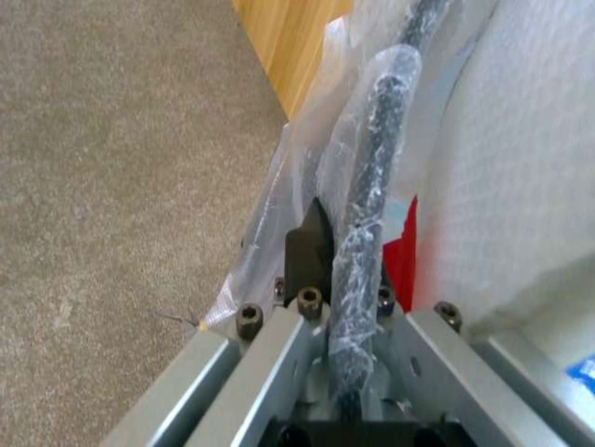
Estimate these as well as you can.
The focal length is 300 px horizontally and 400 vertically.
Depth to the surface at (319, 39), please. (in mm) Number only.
489

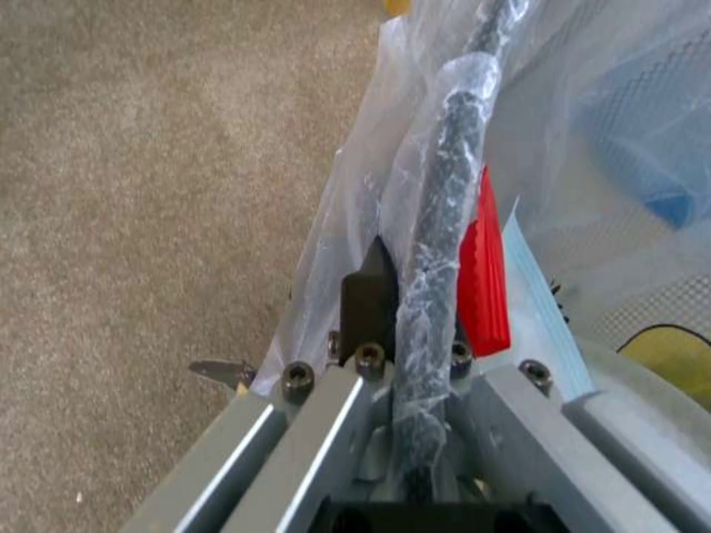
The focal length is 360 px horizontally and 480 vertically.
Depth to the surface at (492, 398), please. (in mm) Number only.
86

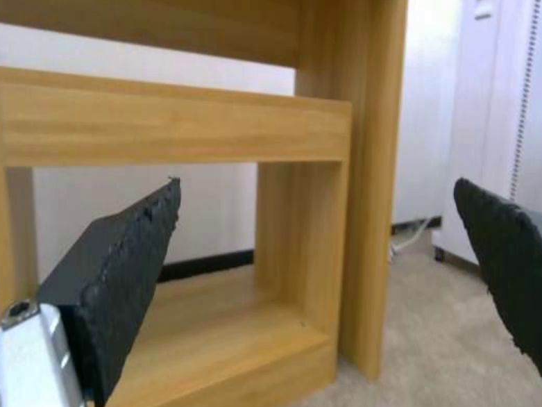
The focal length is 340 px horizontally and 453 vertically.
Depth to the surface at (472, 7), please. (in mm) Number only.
1291

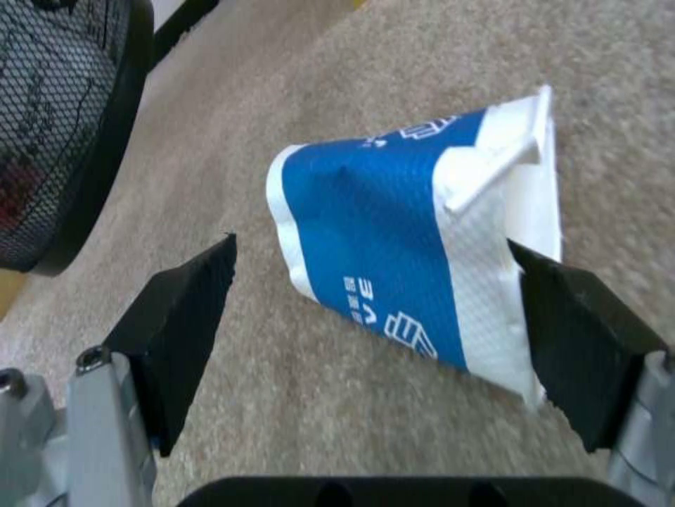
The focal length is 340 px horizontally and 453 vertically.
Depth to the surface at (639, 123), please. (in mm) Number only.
153

